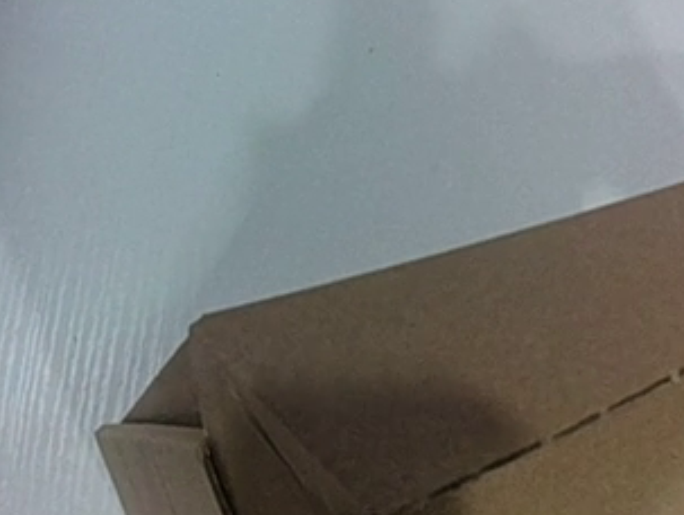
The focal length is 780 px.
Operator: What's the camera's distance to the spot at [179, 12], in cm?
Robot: 33 centimetres
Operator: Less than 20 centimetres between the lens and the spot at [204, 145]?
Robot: nope
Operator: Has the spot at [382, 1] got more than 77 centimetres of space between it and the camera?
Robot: nope
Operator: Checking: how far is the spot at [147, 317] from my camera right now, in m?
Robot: 0.30 metres
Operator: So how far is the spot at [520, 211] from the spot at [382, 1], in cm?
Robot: 13 centimetres
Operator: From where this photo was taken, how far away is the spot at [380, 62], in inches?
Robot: 14 inches
